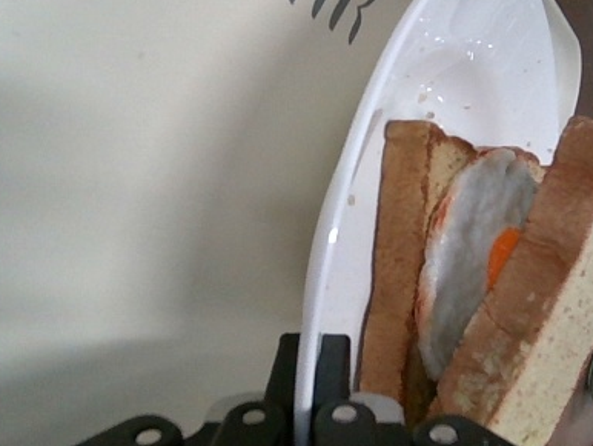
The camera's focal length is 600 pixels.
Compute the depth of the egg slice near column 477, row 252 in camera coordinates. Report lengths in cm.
approx. 19.4 cm

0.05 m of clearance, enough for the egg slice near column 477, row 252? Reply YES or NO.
YES

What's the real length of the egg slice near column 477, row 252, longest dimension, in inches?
approx. 2.7 in

